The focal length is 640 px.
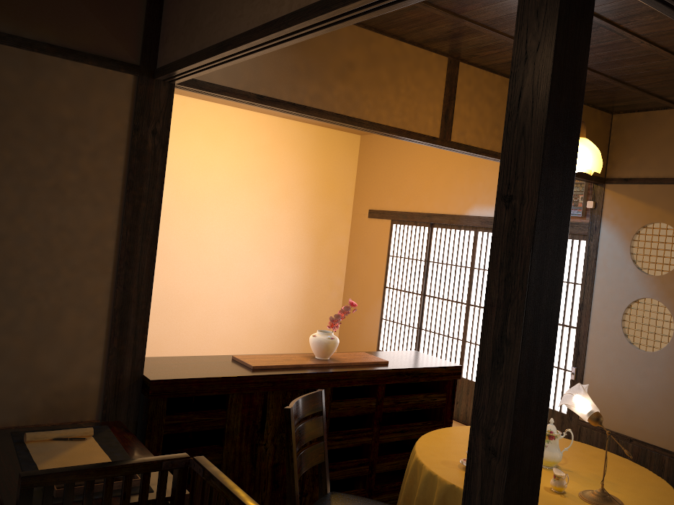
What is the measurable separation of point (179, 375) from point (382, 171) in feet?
16.4

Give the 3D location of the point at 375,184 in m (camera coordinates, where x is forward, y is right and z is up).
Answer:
(7.91, 0.48, 0.84)

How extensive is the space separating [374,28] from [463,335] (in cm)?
372

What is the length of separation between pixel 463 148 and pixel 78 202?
8.34ft

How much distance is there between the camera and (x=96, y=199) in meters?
3.04

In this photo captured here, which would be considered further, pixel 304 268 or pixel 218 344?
pixel 304 268

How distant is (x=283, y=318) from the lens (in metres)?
7.83

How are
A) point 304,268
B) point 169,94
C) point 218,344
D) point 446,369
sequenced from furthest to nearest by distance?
point 304,268 → point 218,344 → point 446,369 → point 169,94

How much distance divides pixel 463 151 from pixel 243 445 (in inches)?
94.6

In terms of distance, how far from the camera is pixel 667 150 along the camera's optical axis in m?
4.95

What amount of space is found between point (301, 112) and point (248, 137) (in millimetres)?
3842

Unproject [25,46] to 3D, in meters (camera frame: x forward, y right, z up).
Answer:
(2.79, -1.37, 0.91)

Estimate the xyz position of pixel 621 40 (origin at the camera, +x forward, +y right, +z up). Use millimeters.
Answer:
(3571, 1605, 1198)

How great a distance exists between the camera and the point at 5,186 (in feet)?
9.23

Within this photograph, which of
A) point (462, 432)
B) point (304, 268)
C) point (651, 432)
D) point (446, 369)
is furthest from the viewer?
point (304, 268)

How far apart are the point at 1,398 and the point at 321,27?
7.13 ft

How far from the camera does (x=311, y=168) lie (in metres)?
7.86

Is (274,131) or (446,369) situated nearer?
(446,369)

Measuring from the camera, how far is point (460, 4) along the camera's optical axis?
3298 mm

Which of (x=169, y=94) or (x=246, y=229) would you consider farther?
(x=246, y=229)

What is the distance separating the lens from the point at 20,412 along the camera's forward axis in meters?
2.94

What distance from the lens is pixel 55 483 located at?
205 cm

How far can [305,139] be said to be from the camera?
25.5 ft
